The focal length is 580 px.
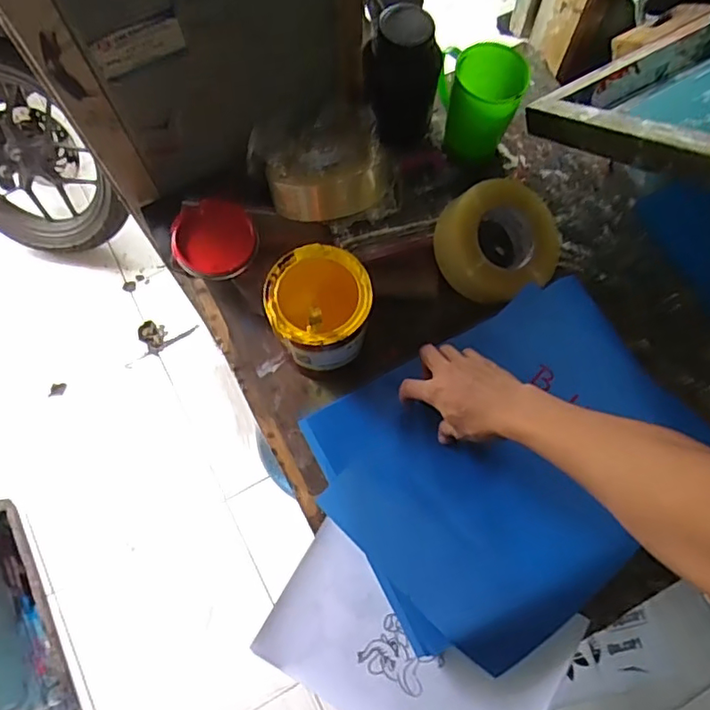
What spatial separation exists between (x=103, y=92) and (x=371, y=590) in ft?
1.966

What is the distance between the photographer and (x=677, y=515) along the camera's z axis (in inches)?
13.45

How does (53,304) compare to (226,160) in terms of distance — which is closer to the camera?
(226,160)

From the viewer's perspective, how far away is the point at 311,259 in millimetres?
613

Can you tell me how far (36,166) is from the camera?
1322 millimetres

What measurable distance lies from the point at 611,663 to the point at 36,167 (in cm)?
163.7

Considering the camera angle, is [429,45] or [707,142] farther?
[429,45]

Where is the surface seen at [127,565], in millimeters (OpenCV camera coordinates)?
(-487, 453, 1248)

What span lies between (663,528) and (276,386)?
458mm

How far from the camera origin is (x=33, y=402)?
4.453ft

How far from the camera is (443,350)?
0.614m

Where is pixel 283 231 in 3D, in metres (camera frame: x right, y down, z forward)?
(-0.089, -0.153, 0.718)

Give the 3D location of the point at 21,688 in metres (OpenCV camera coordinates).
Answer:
(-0.623, 0.623, 1.087)

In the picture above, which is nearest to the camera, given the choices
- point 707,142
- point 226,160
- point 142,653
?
point 707,142

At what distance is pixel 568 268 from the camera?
750 millimetres

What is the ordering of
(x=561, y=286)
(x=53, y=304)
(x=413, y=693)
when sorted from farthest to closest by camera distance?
(x=53, y=304) → (x=561, y=286) → (x=413, y=693)

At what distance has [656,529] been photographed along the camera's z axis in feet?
1.176

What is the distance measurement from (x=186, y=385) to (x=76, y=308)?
0.368 metres

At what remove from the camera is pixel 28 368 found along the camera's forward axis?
139.1cm

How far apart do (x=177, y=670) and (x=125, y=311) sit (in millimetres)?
820

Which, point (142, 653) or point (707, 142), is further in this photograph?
point (142, 653)

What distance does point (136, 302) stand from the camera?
1451 millimetres

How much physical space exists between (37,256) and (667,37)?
147.0 centimetres
